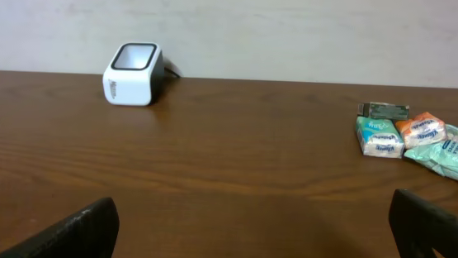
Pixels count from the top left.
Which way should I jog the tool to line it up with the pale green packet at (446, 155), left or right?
right
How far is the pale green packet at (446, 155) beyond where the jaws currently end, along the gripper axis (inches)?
8.9
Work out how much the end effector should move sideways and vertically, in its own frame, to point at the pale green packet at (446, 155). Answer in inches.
10.2 right, 4.5 down
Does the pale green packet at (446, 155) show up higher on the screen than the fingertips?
yes
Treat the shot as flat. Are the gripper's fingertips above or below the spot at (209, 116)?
below
